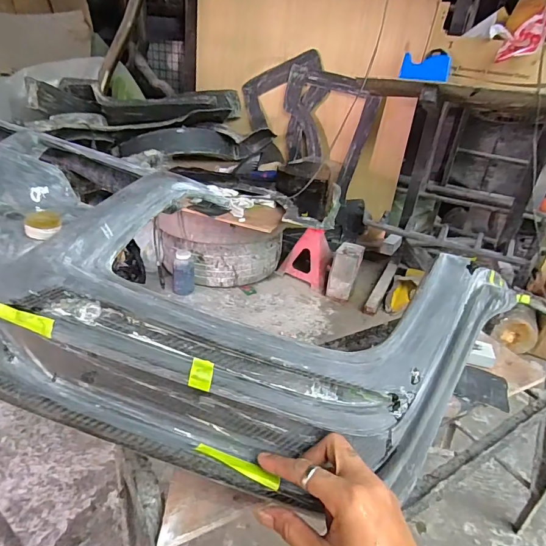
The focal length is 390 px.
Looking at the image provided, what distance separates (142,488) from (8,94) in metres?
2.432

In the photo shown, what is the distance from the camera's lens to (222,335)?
339mm

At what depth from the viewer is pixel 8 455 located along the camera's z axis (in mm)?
1008

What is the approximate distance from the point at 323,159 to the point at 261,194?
65.5 centimetres

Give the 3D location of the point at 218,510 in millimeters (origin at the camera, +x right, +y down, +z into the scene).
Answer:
(-53, 230, 374)

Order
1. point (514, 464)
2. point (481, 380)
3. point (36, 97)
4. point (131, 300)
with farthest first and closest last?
point (36, 97) → point (514, 464) → point (481, 380) → point (131, 300)

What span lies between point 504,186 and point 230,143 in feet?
5.036

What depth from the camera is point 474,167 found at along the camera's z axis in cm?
220.0

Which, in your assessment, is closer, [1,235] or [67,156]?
[1,235]

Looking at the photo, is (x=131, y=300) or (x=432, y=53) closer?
(x=131, y=300)

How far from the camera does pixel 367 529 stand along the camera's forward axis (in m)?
0.255

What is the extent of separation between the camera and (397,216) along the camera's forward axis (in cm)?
223.9

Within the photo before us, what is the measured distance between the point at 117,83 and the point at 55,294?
2.478 meters

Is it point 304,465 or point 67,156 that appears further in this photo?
point 67,156

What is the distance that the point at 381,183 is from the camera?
6.989 feet

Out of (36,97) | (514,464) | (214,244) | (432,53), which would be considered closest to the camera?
(514,464)

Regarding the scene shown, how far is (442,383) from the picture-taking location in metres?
0.381

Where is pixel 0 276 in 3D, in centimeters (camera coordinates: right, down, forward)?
(-23.7, 0.3, 33.7)

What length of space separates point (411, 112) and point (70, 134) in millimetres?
1634

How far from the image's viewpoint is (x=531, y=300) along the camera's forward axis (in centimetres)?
81.9

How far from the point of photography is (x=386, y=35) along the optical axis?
188.7 centimetres

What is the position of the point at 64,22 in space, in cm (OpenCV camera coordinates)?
(-113.4, -136.6, 210.8)

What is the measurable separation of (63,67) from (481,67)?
2.206 meters
